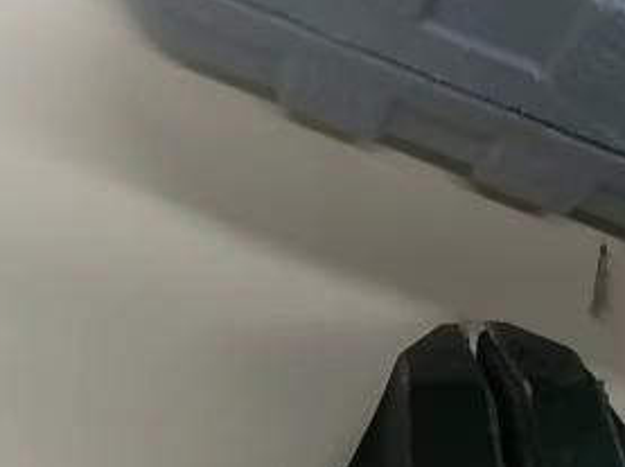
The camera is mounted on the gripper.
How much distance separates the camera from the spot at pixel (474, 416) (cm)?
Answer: roughly 7.1 cm
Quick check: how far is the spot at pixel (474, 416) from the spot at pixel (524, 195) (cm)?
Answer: roughly 4.0 cm
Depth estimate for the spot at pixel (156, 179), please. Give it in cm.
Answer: roughly 10.5 cm
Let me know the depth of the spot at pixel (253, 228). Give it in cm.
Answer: roughly 10.5 cm
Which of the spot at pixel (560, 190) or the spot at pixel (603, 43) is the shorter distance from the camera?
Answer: the spot at pixel (603, 43)
